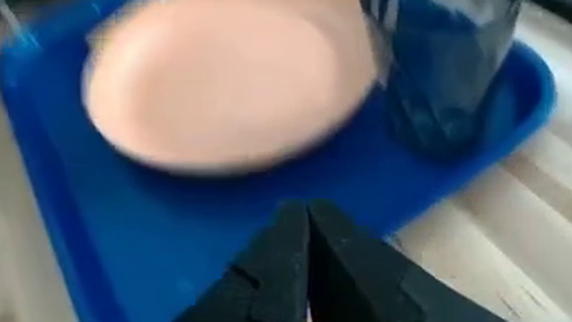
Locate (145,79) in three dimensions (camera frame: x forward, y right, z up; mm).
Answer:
(470, -125, 73)

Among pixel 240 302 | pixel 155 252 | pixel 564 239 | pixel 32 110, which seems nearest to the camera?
pixel 240 302

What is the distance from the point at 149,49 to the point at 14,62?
0.152 m

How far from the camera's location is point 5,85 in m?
0.495

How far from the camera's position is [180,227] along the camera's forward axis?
0.371 m

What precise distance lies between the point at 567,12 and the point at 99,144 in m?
0.396

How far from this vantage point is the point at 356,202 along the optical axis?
36.0 centimetres

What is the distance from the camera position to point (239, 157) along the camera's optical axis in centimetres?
38.3

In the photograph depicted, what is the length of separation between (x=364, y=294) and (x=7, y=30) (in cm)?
63.0

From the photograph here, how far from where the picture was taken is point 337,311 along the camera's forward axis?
0.081 meters

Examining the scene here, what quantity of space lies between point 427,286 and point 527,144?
329 mm

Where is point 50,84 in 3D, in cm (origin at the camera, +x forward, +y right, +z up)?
(50.3, -22.6, 7.4)

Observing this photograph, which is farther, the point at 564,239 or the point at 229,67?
the point at 229,67

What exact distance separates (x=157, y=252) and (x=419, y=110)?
0.632ft

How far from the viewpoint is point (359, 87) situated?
40.5cm

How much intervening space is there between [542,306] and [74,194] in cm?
32.1

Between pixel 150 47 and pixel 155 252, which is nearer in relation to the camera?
pixel 155 252

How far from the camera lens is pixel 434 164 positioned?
36.9 cm

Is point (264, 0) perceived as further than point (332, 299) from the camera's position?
Yes

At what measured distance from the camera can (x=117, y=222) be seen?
0.382 meters

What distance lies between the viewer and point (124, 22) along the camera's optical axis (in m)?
0.479

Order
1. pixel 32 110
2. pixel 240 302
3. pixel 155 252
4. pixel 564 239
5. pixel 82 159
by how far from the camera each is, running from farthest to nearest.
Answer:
pixel 32 110 → pixel 82 159 → pixel 155 252 → pixel 564 239 → pixel 240 302

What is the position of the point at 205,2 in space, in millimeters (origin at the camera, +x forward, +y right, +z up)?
(506, -77, 152)
